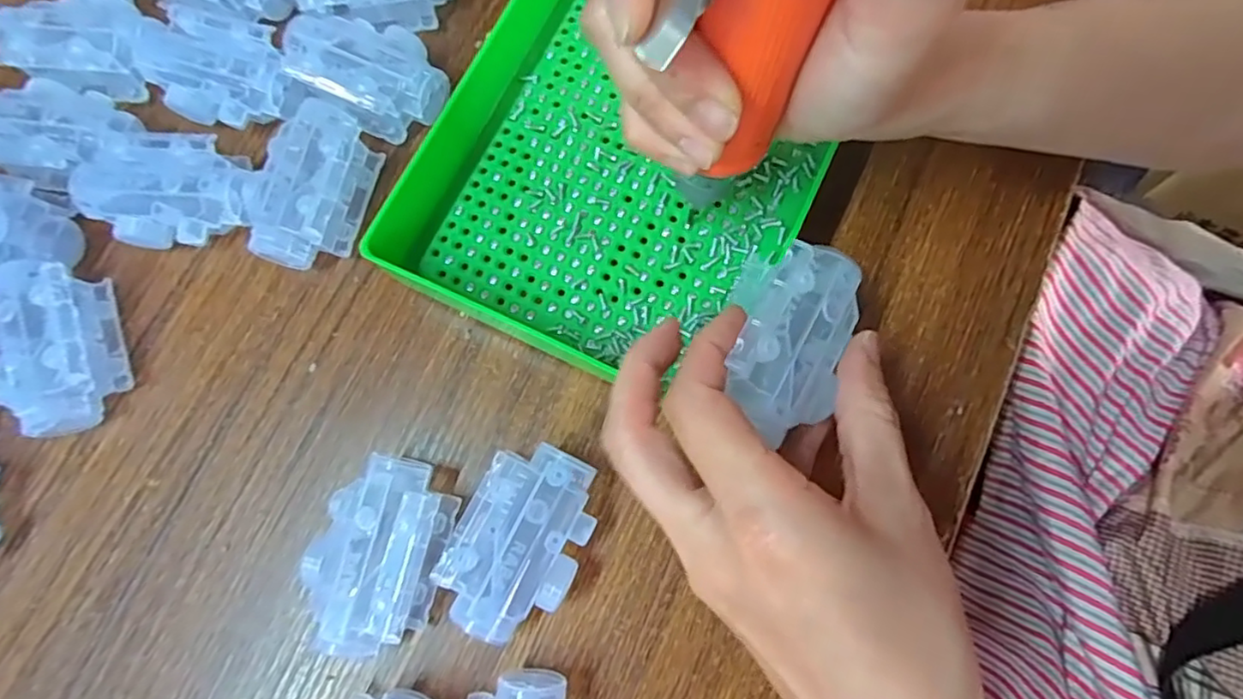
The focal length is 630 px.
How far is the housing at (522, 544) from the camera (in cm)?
23.6
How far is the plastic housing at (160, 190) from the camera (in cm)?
27.1
